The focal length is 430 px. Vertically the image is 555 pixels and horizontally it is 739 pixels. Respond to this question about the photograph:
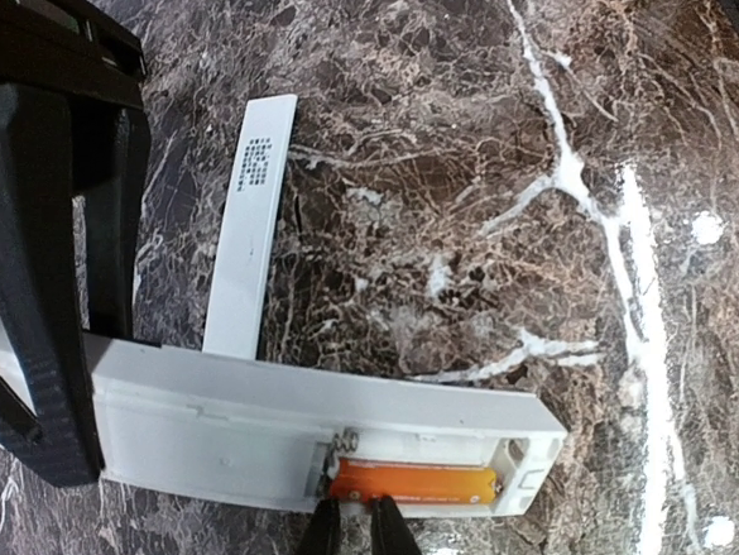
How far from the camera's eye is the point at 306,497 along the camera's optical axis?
3.43 inches

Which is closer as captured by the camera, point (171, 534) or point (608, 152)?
point (608, 152)

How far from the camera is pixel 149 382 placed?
0.249ft

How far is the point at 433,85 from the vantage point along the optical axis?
17.9 cm

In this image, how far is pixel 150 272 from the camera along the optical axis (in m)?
0.209

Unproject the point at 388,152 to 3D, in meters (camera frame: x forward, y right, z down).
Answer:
(0.180, 0.008, -0.053)

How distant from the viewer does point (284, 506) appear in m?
0.087

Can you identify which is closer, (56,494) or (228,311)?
(228,311)

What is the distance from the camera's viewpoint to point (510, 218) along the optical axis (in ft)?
0.523

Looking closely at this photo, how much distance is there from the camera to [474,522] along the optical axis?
14.1 centimetres

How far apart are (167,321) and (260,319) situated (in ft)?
0.185

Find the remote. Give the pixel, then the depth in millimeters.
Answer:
[217, 430], 78 millimeters

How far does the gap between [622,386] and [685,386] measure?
2.7cm

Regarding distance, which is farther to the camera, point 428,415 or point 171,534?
point 171,534

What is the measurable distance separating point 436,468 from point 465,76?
158mm

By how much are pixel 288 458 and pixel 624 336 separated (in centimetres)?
12.4

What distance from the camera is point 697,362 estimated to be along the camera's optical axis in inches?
5.02

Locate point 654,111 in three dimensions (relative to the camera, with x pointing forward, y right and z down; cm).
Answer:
(14.7, 12.1, -7.0)

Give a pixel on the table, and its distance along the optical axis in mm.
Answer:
(484, 171), 166 mm
